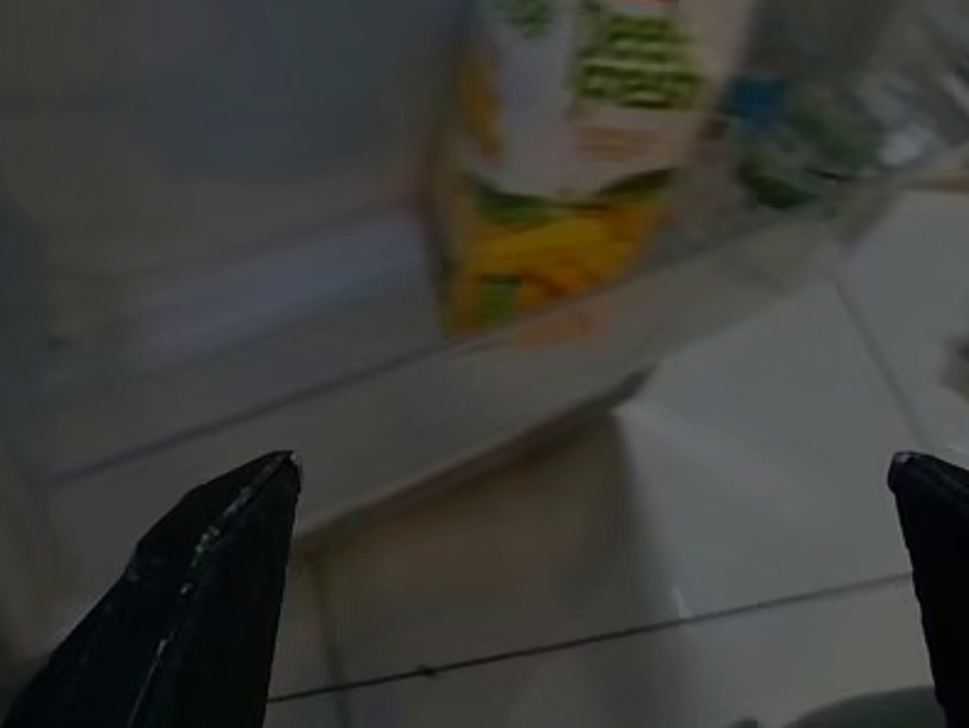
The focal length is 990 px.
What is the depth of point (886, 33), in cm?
38.2
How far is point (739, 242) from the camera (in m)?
0.430
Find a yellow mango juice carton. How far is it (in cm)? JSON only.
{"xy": [606, 40], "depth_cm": 29.9}
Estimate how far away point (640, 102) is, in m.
0.316
